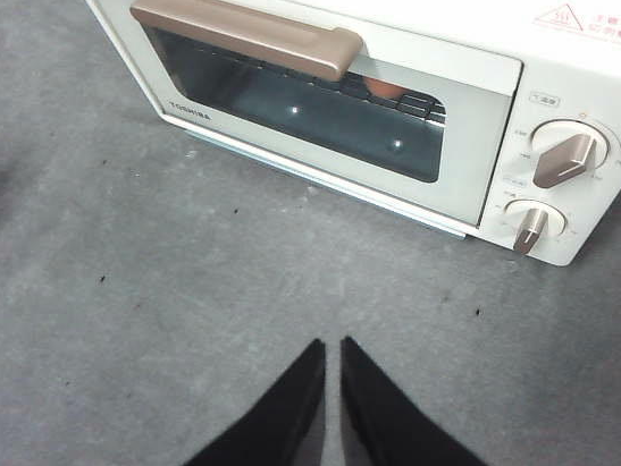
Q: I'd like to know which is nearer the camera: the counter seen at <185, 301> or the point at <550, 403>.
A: The point at <550, 403>, it seems.
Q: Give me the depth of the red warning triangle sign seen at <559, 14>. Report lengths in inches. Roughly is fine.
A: The camera is 9 in from the red warning triangle sign seen at <559, 14>.
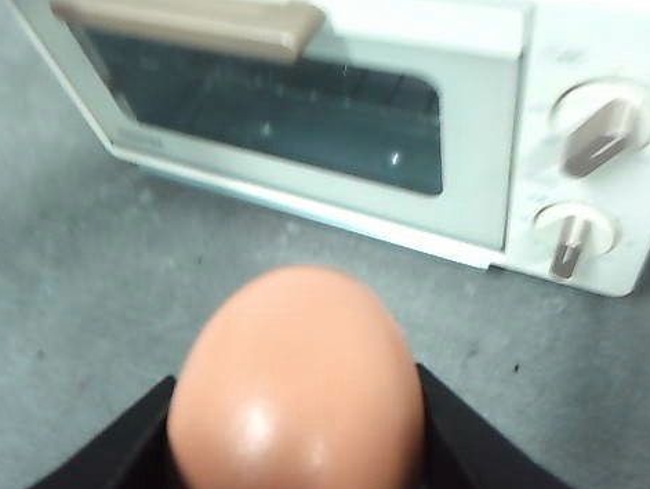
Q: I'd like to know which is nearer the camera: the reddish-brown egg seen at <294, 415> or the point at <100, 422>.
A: The reddish-brown egg seen at <294, 415>, it seems.
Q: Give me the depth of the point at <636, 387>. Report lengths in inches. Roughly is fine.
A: The camera is 13 in from the point at <636, 387>.
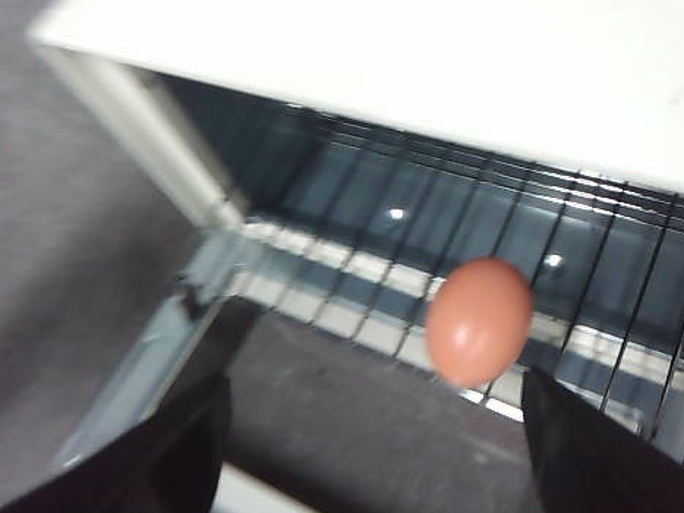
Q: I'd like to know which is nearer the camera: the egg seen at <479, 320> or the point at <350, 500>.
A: The egg seen at <479, 320>, it seems.
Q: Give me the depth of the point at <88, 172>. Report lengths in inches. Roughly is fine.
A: The camera is 21 in from the point at <88, 172>.
